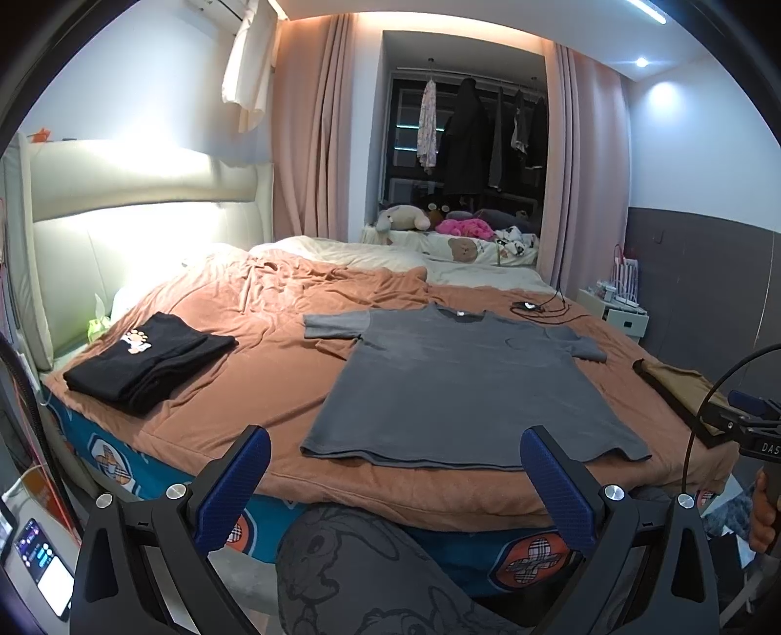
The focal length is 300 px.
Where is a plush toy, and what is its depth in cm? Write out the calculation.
Position in the image: (402, 217)
Edge pixels: (377, 218), (428, 217)
Apparent size = sqrt((428 - 377)**2 + (218 - 217)**2) = 51 px
Real size ~ 33.1 cm
Distance from the camera = focal length * real size / apparent size = 300 * 33.1 / 51 = 194.7 cm
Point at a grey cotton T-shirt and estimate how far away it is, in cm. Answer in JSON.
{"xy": [435, 387], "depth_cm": 51.8}
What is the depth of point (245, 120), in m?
1.300
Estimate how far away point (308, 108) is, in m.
1.536
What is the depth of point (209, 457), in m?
0.308
